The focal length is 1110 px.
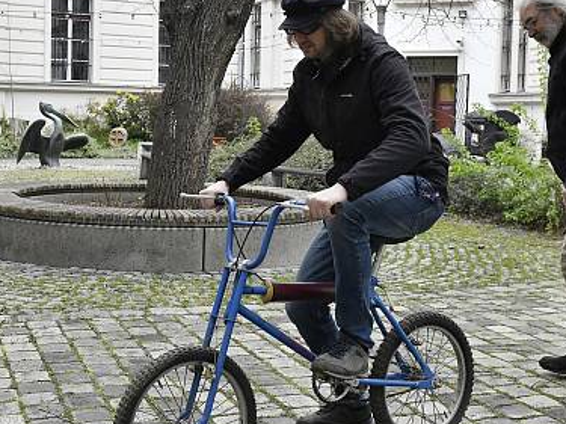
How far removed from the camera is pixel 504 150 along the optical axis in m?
12.7

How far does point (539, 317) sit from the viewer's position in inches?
295

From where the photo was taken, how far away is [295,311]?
4.47m

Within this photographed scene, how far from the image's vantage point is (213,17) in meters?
9.76

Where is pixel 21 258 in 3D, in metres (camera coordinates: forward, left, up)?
(9.32, 2.18, -0.39)

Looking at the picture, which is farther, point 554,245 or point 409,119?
point 554,245

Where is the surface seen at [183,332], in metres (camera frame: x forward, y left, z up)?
(6.72, 0.60, -0.73)

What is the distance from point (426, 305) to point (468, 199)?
6.23 m

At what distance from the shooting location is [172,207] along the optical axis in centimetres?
988

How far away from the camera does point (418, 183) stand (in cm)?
419

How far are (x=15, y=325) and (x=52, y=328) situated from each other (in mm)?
241

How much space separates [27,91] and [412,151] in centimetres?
2873

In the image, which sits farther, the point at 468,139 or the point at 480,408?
the point at 468,139

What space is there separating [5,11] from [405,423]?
28.9 m

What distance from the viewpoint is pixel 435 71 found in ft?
105

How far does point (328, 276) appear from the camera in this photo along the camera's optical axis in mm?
4376

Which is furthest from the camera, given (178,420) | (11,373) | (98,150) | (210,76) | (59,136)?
(98,150)

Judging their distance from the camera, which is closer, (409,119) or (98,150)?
(409,119)

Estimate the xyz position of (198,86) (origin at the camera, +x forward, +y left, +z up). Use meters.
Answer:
(9.82, 0.74, 1.10)

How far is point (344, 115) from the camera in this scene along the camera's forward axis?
166 inches

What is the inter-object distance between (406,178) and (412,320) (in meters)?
0.67

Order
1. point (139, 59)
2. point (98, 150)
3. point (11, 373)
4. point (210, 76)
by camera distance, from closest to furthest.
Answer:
point (11, 373) < point (210, 76) < point (98, 150) < point (139, 59)

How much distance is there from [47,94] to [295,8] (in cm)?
2861
